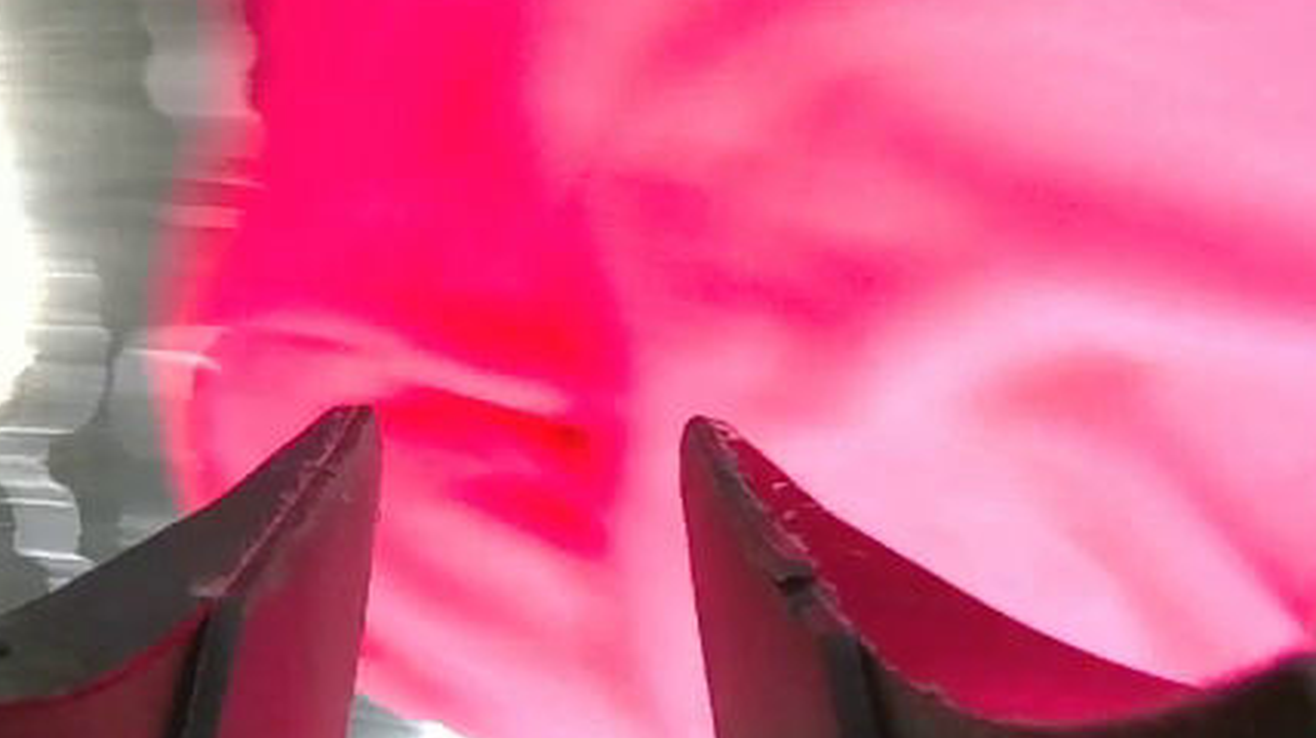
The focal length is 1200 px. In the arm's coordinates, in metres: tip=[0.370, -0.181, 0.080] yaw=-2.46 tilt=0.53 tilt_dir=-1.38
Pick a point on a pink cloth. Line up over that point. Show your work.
Pink cloth: pixel (899, 7)
Spot straight below the gripper: (432, 251)
Error right in the image ≈ 0.083 m
Error up in the image ≈ 0.039 m
Image right, in the arm's axes = (cos(yaw), sin(yaw)) = (cos(-2.46), sin(-2.46)) = (-0.777, -0.630)
Image up, in the arm's axes = (-sin(yaw), cos(yaw)) = (0.630, -0.777)
Move = error right * image right + error up * image up = 0.083 * (-0.777, -0.630) + 0.039 * (0.630, -0.777) = (-0.040, -0.083) m
Goal = tip + move = (0.370, -0.181) + (-0.040, -0.083) = (0.330, -0.264) m
Length of the move = sqrt((-0.040)^2 + (-0.083)^2) = 0.092 m
Lined up already (within 0.02 m)? 0.092 >= 0.02, so no
